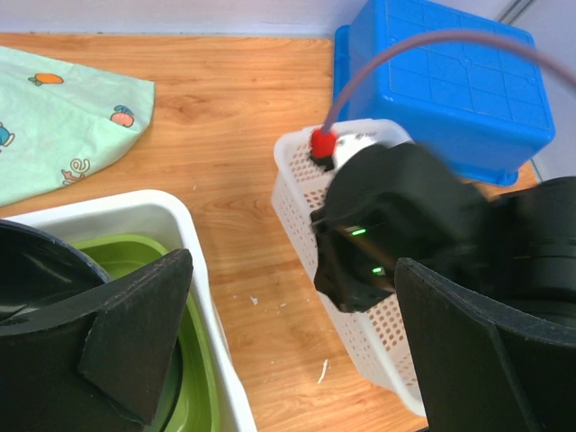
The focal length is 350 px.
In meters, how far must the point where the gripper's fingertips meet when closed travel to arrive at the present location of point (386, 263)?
0.095

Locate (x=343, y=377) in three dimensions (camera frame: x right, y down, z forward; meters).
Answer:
(0.070, 0.222, 0.491)

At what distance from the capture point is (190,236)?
0.361m

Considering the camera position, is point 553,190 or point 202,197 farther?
point 202,197

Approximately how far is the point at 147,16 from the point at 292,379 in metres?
0.621

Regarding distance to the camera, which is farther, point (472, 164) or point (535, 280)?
point (472, 164)

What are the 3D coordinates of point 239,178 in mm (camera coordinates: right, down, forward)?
(-85, -64, 555)

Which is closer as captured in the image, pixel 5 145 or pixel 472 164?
pixel 5 145

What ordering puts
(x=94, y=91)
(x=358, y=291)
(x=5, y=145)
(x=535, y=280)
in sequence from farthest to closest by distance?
(x=94, y=91) → (x=5, y=145) → (x=358, y=291) → (x=535, y=280)

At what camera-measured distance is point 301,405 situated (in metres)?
0.466

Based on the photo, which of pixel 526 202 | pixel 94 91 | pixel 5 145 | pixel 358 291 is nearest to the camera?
pixel 526 202

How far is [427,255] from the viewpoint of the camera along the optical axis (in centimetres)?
20.3

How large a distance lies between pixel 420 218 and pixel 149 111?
1.603 feet

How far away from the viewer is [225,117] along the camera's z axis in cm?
58.6

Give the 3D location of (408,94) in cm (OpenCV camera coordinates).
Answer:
(17.4, -18.8, 53.0)

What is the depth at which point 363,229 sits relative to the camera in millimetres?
204

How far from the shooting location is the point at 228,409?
13.21 inches

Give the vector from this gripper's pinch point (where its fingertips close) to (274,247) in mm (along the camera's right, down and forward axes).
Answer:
(-27, 25, 382)

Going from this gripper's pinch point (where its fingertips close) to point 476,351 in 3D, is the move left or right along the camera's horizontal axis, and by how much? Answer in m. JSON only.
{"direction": "right", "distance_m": 0.044}

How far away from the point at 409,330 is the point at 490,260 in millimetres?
101

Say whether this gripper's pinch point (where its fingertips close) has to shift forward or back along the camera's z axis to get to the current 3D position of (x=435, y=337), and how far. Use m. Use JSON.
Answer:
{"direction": "back", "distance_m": 0.042}

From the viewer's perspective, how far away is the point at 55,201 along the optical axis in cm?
47.6

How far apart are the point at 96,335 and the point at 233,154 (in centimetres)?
50.6

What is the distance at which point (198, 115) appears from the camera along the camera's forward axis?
1.884 feet

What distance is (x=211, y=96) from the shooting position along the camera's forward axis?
1.943 ft

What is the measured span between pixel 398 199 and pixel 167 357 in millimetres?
128

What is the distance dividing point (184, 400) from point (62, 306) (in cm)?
40.2
